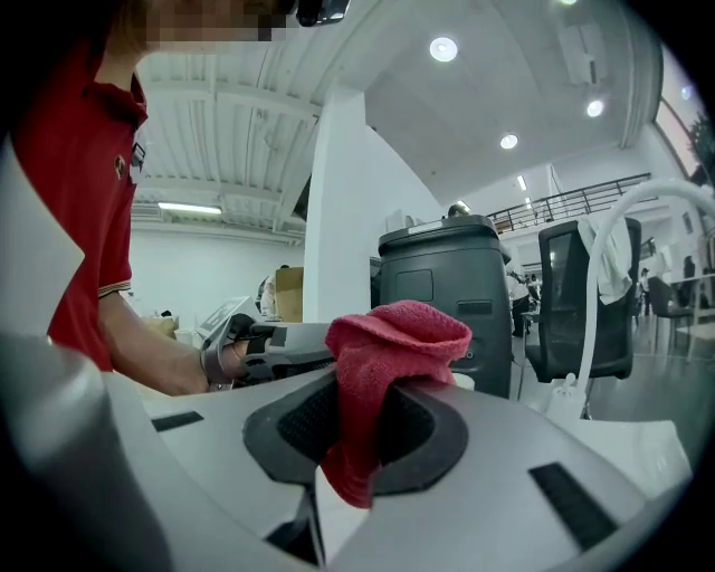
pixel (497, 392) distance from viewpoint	453 millimetres
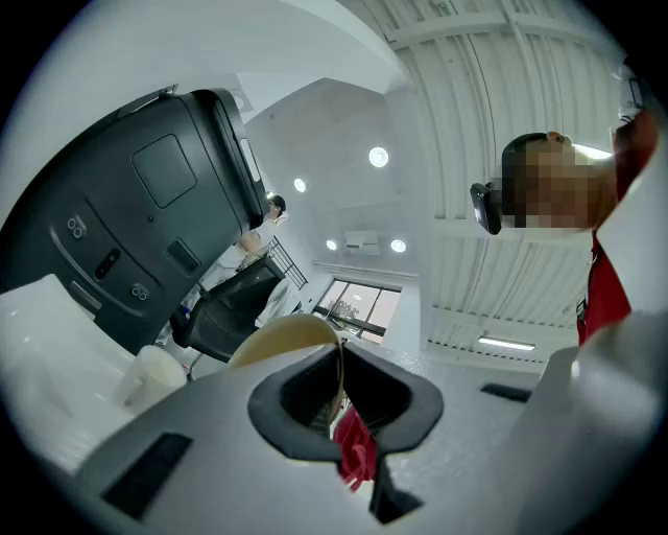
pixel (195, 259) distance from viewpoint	396 millimetres
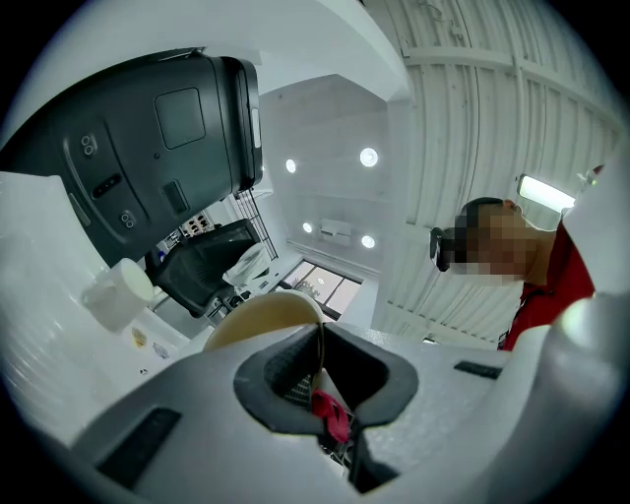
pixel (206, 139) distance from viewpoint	327 millimetres
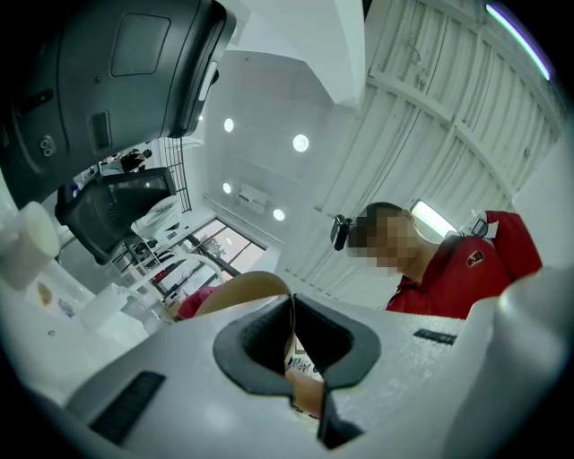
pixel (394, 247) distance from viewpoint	320 millimetres
